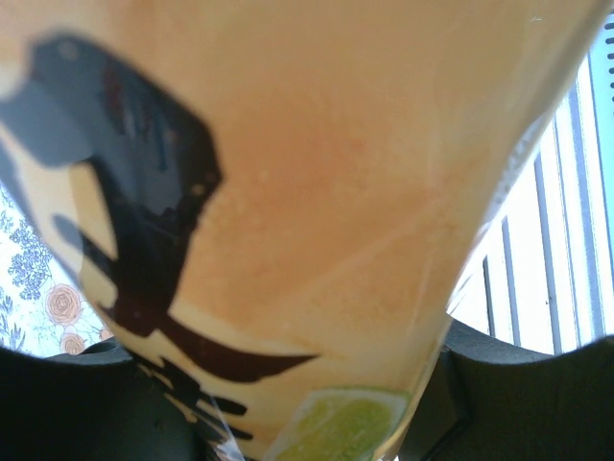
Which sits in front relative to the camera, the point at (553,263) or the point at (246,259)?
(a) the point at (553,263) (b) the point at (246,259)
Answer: b
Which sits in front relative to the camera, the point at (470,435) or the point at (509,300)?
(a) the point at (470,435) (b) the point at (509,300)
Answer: a
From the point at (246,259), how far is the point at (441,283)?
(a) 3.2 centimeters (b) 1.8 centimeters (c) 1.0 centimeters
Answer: a
